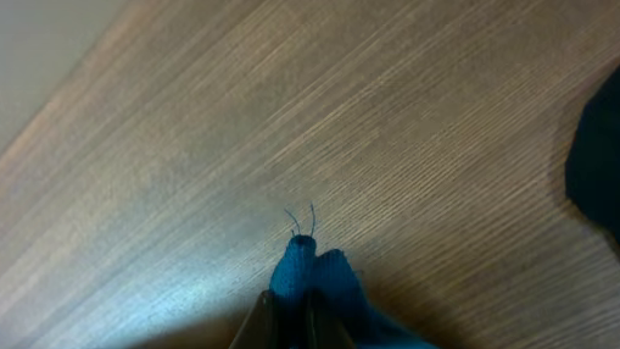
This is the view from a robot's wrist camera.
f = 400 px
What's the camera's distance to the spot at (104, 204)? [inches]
14 inches
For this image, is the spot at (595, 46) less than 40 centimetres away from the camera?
Yes
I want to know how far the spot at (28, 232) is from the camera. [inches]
16 inches
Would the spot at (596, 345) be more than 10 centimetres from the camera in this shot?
Yes
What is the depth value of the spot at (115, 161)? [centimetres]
37 centimetres
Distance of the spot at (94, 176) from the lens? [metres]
0.38 metres
